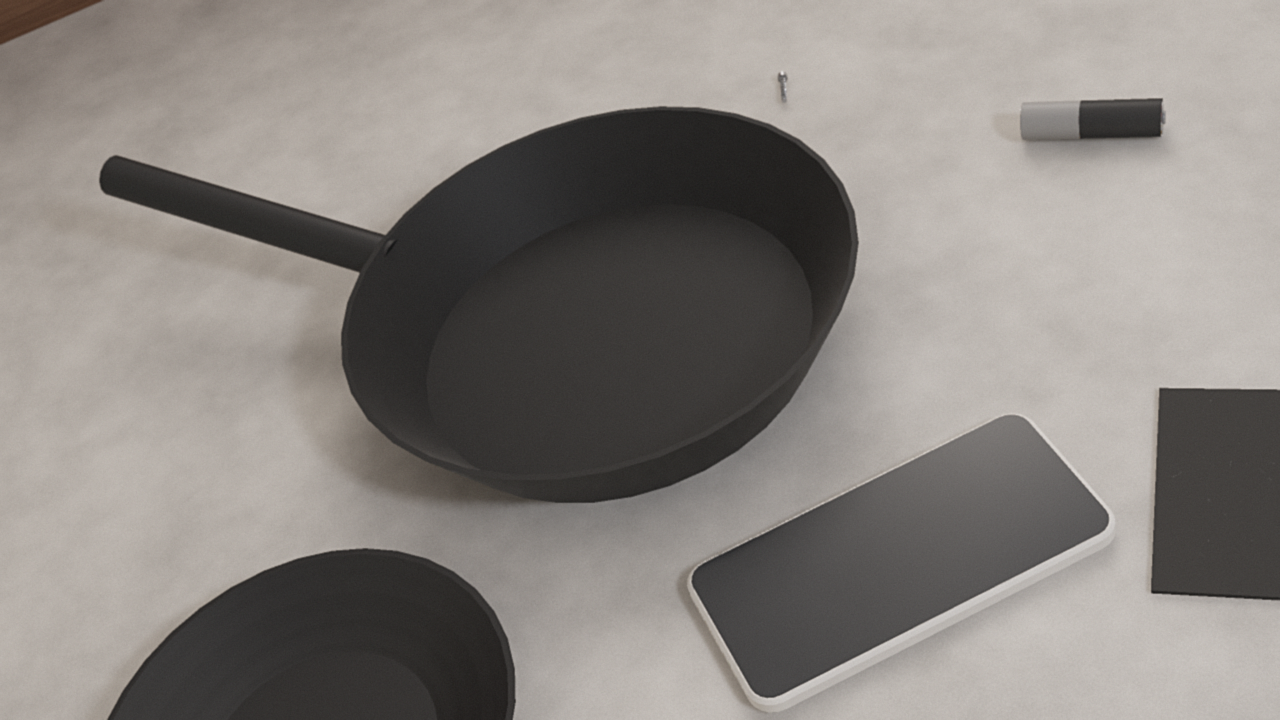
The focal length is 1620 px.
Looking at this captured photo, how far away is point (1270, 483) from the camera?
2.014 feet

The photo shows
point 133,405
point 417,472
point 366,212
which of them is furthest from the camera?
point 366,212

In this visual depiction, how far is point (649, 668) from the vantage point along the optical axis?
62.7 centimetres

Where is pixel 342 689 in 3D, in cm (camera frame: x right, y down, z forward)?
(-12.0, 13.3, 65.1)

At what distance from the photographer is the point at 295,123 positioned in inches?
37.72

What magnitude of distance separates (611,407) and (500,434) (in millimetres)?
52

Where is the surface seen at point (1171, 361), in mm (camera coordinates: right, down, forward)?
(220, 1, 670)

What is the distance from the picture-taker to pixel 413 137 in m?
0.918

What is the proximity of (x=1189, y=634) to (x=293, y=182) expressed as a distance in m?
0.554

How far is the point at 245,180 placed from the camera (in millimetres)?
929

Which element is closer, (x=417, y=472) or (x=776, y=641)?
(x=776, y=641)

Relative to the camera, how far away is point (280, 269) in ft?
2.829

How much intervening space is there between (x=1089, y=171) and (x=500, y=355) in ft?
0.956

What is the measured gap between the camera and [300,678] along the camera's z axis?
660 mm

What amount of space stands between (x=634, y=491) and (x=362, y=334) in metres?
0.158

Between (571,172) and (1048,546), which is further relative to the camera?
(571,172)

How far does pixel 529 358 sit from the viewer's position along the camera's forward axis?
0.760 metres
